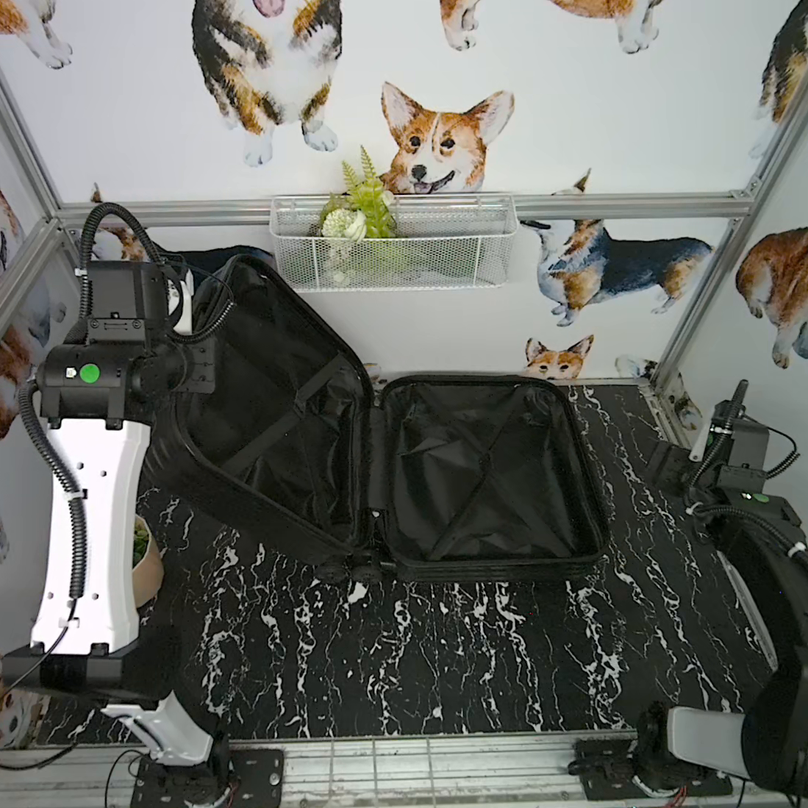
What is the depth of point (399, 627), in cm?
89.2
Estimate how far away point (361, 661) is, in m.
0.859
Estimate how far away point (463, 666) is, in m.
0.852
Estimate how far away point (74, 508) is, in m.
0.412
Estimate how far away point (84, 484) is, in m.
0.423
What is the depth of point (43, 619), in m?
0.414
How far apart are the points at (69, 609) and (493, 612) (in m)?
0.669
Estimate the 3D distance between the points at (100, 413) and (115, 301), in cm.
11.2
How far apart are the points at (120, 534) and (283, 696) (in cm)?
49.6
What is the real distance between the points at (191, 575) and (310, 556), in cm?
20.8
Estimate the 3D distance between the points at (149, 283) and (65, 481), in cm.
19.3
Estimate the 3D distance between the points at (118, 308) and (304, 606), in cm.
59.9
